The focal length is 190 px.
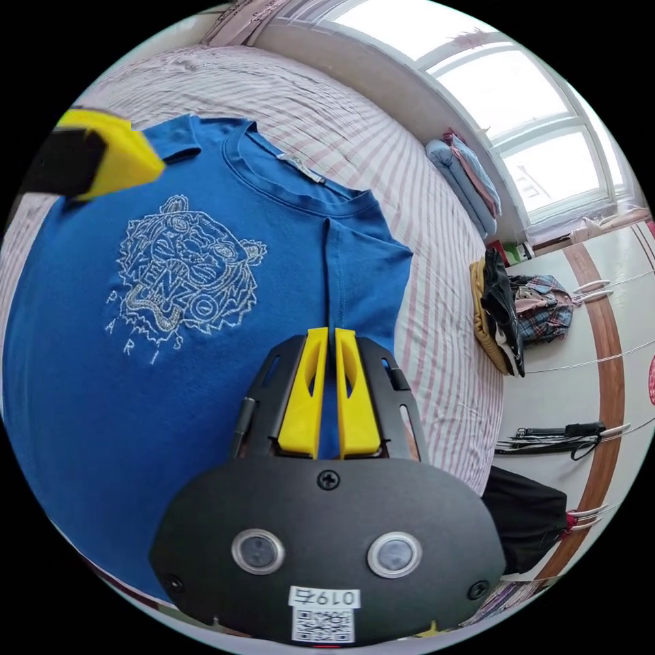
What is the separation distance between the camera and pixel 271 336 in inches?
5.83

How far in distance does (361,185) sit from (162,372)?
0.362 metres

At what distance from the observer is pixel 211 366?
11.7cm

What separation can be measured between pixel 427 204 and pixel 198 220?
21.72 inches

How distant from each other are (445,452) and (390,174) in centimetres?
58.5

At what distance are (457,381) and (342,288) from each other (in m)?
0.292

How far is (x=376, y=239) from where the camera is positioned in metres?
0.235

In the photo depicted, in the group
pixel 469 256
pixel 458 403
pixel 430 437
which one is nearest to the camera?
pixel 430 437

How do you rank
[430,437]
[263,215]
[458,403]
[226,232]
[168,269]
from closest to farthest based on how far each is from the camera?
[168,269]
[226,232]
[263,215]
[430,437]
[458,403]

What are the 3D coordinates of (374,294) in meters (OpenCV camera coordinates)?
(0.051, -0.043, 0.215)

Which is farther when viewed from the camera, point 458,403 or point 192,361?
point 458,403

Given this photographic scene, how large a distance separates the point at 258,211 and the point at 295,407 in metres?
0.182

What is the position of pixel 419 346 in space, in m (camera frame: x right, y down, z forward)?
(0.130, 0.021, 0.259)

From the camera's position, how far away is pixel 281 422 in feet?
0.215

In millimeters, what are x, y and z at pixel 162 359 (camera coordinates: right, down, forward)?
(-114, 19, 99)

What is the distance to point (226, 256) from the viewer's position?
137 millimetres

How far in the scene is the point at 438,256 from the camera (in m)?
0.362

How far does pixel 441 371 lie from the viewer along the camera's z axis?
0.280 meters

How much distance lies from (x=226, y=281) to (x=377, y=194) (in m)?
0.304

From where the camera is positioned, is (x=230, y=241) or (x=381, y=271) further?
(x=381, y=271)

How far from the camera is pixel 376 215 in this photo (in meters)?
0.240

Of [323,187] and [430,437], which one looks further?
[430,437]

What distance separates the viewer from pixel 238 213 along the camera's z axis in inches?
5.82
